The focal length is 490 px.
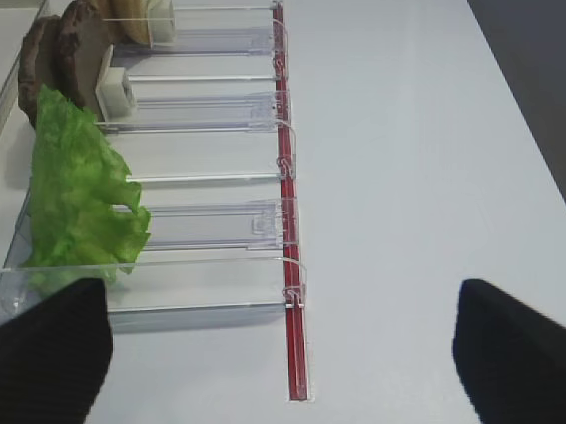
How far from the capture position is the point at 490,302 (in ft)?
0.34

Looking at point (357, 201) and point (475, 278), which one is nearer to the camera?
point (475, 278)

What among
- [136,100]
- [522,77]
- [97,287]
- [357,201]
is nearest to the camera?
[97,287]

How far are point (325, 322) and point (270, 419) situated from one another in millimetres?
65

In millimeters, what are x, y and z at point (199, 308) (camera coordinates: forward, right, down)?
(307, -52, 61)

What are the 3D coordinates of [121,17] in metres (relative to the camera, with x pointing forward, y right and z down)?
(0.417, -0.138, -0.166)

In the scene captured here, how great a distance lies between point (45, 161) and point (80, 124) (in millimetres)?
32

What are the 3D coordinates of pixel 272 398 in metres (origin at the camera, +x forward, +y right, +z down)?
(0.276, -0.006, 0.104)

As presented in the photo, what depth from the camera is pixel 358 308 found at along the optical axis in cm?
30.8

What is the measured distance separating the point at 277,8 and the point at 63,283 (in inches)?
13.82

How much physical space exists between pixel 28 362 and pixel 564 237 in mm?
350

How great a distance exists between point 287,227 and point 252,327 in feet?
0.25

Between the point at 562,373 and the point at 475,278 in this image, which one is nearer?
the point at 562,373

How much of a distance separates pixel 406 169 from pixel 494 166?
69mm

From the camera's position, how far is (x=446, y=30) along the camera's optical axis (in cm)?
48.4

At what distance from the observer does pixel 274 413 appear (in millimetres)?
271

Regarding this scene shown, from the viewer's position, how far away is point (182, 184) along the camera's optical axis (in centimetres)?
36.6

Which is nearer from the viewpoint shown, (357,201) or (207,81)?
(357,201)

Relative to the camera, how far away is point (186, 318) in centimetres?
30.3

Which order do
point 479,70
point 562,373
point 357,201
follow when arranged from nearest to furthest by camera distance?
1. point 562,373
2. point 357,201
3. point 479,70

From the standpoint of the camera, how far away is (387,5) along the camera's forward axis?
508 mm

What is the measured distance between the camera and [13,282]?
1.037 feet

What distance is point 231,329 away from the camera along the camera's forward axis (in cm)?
29.9
